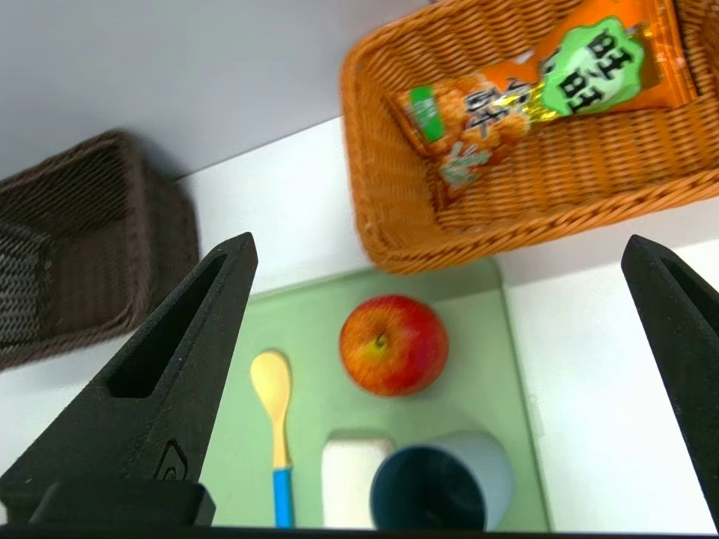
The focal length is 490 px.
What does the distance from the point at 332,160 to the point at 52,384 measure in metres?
0.440

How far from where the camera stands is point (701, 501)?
29.4 cm

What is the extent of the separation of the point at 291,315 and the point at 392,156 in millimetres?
179

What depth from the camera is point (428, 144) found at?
1.204 feet

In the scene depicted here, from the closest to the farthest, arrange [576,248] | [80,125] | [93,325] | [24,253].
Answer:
[576,248]
[80,125]
[93,325]
[24,253]

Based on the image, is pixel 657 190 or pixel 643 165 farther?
pixel 643 165

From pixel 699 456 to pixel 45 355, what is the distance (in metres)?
0.526

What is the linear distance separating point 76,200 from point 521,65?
48.7 centimetres

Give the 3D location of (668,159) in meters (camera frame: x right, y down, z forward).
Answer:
(0.223, -0.080, 0.333)

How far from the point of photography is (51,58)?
0.387 m

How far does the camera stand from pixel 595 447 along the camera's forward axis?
32.8 centimetres

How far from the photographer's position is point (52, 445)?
0.068 m

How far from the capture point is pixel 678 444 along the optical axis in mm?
305

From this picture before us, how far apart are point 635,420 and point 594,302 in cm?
8.6

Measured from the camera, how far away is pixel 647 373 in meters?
0.322

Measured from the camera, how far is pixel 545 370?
1.159ft

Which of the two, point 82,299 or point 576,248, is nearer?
point 576,248

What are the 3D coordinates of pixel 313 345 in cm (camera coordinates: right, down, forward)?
(-4.1, 7.0, 45.0)

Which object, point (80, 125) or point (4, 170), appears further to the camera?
point (4, 170)

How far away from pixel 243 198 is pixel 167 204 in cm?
7.4

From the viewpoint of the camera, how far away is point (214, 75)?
0.419 metres

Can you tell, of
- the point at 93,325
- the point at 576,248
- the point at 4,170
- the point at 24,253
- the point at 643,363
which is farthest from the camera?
the point at 24,253

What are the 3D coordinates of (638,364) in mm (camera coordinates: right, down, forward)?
(196, 67, 325)
